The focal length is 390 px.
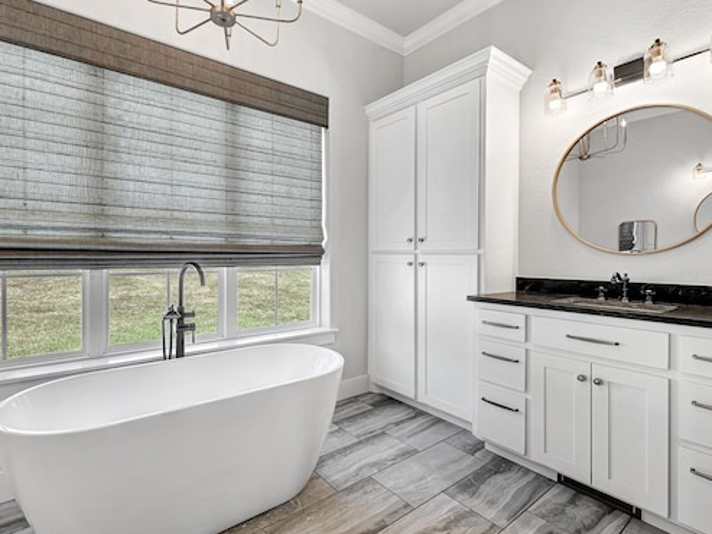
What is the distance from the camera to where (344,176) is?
3.03m

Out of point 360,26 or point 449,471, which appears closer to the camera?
point 449,471

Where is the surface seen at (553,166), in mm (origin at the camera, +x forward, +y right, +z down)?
(2506, 1233, -634)

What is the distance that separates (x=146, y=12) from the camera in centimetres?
208

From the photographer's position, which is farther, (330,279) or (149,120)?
(330,279)

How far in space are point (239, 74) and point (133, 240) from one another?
1.24m

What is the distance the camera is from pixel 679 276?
82.1 inches

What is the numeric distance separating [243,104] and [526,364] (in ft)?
7.45

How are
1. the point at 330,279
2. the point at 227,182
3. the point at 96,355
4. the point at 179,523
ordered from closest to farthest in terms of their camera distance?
the point at 179,523, the point at 96,355, the point at 227,182, the point at 330,279

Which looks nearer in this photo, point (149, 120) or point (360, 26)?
point (149, 120)

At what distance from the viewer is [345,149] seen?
303cm

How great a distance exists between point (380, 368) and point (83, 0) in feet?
9.71

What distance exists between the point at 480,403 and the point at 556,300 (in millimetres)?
721

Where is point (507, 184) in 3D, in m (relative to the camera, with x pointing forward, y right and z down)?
(2.56, 0.97, -0.54)

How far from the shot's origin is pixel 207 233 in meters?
2.33

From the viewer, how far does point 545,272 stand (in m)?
2.56

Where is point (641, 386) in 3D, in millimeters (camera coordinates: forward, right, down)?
(1706, 1180, 491)

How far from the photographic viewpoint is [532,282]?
103 inches

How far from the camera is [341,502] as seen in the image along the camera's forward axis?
183 cm

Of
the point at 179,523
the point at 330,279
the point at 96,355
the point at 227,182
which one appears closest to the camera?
the point at 179,523

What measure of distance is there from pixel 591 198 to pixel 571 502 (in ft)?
5.30

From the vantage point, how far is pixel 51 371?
184 cm

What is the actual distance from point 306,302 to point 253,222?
79cm
